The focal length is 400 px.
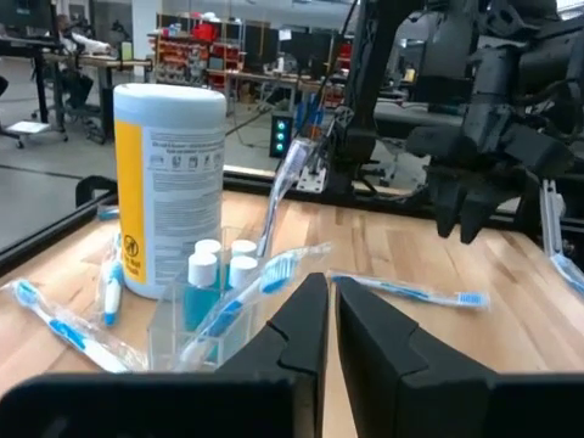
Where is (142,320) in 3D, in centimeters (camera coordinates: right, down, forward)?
(-12.5, 8.5, 33.0)

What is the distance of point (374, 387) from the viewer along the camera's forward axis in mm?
72

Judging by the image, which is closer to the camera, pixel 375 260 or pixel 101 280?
pixel 101 280

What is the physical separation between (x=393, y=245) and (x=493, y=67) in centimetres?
22.3

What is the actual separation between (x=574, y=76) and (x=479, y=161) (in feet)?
0.32

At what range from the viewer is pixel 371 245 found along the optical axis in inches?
19.22

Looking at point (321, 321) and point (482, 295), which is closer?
point (321, 321)

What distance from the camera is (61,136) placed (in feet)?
10.51

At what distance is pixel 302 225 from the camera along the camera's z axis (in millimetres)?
513

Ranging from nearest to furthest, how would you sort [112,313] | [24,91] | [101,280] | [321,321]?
[321,321], [112,313], [101,280], [24,91]

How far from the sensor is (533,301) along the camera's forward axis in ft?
1.35

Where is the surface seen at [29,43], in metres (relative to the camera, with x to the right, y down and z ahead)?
(-2.130, -1.428, 3.197)

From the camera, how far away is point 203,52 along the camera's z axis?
363.7 centimetres

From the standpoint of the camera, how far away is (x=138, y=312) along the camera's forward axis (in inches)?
13.31

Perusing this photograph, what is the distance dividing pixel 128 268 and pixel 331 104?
0.46 metres

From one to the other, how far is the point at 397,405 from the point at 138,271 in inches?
13.34

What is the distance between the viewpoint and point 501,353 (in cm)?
33.6
